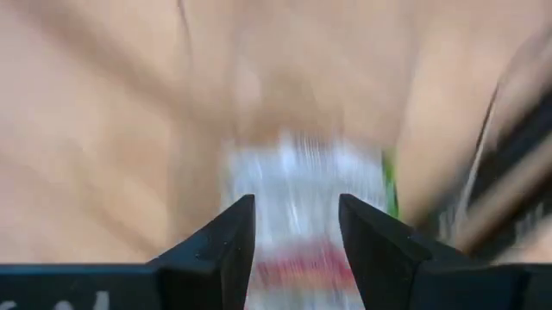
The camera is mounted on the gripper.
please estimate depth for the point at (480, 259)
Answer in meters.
0.262 m from the camera.
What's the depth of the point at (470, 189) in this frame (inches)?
Close to 9.7 in.
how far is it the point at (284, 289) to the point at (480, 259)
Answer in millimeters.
Best guess: 189 mm.
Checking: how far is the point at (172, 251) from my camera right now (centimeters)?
About 6.3 cm.
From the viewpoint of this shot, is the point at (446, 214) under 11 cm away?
no
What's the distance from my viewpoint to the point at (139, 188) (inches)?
That's 9.9 in.
